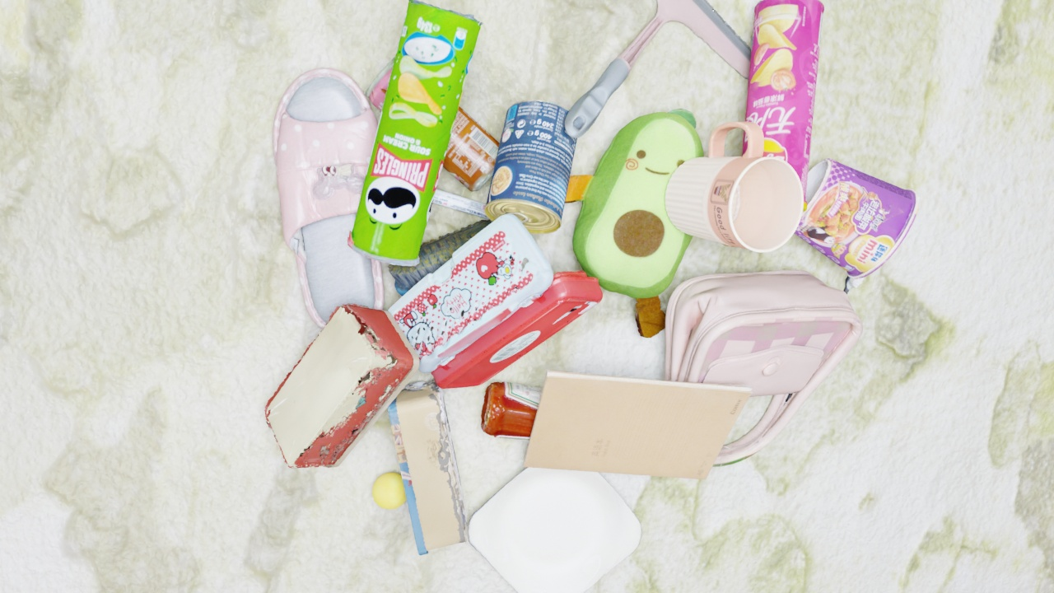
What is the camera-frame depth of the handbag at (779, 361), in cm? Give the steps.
Edge pixels: (665, 328), (861, 328)
Actual span across the line of sight ~ 21.5 cm
Span in the image = 861 - 665 = 196 px
Focal length ~ 760 px
Distance = focal length * actual span / span in the image = 760 * 21.5 / 196 = 83.4 cm
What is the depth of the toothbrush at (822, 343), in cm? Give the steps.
Edge pixels: (812, 276), (805, 398)
Actual span across the line of sight ~ 14.2 cm
Span in the image = sqrt((812 - 805)**2 + (398 - 276)**2) = 122 px
Distance = focal length * actual span / span in the image = 760 * 14.2 / 122 = 88.5 cm
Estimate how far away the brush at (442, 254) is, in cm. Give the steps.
Edge pixels: (395, 288), (488, 219)
Actual span across the line of sight ~ 12.2 cm
Span in the image = sqrt((488 - 395)**2 + (288 - 219)**2) = 116 px
Distance = focal length * actual span / span in the image = 760 * 12.2 / 116 = 79.9 cm
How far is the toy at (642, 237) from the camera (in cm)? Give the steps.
Edge pixels: (674, 110), (644, 337)
Actual span across the line of sight ~ 23.9 cm
Span in the image = sqrt((674 - 644)**2 + (337 - 110)**2) = 229 px
Distance = focal length * actual span / span in the image = 760 * 23.9 / 229 = 79.3 cm
